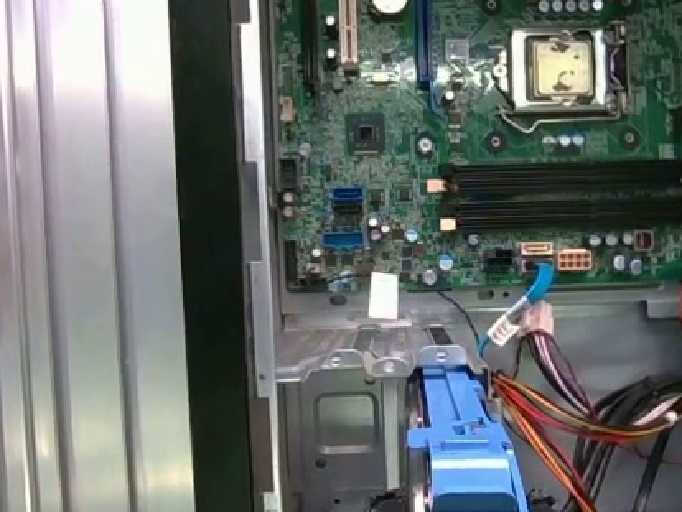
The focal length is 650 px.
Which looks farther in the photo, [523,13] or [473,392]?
[523,13]

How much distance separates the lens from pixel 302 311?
37.5 cm

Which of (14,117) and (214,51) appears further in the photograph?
(14,117)

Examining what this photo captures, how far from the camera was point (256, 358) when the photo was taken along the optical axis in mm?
218

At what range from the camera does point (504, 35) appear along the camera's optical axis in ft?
1.181

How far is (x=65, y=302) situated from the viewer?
401mm

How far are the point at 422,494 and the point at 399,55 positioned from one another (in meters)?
0.279

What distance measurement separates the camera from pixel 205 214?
0.698 feet

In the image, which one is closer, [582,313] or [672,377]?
[672,377]

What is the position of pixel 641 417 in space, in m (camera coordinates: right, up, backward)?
(0.152, -0.082, -0.313)

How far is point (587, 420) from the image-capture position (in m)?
0.301

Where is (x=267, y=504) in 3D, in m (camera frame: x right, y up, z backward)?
(-0.024, -0.083, -0.218)

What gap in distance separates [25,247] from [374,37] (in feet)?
0.778

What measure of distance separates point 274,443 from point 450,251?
0.179m

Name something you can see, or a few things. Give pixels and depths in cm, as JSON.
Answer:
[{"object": "blue rail", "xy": [463, 494], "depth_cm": 12.7}]

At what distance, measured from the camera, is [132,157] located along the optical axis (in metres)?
0.397

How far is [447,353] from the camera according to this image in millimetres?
227

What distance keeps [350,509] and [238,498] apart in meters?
0.187
